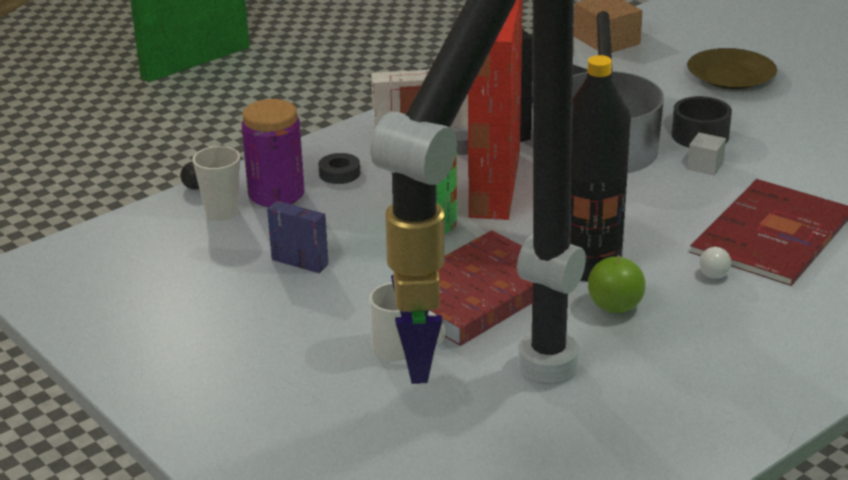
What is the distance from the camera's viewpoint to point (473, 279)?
6.501 feet

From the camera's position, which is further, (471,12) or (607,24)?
(607,24)

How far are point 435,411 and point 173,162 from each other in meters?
2.347

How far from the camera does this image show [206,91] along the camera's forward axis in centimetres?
435.5

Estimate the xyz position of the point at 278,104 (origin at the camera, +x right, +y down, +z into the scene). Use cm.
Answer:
(-21.3, -19.8, 217.4)

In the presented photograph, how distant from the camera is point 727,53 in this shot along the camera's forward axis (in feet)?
8.486

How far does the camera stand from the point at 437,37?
4.644 m

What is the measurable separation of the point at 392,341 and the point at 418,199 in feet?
1.530

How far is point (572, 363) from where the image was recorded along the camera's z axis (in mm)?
1829

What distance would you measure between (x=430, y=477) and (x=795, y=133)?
99.6cm

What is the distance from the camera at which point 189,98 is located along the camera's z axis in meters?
4.319

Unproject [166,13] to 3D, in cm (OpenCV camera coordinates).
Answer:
(-75.4, -66.3, 434.9)

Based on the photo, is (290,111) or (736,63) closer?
(290,111)

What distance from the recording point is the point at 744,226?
6.933ft

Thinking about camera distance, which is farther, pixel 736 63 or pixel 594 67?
pixel 736 63

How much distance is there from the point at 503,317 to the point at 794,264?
0.415 meters

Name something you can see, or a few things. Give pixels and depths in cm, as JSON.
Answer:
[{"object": "plate", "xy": [732, 67], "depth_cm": 256.5}, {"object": "cube", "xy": [706, 154], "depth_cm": 224.8}]

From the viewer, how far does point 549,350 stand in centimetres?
182.3
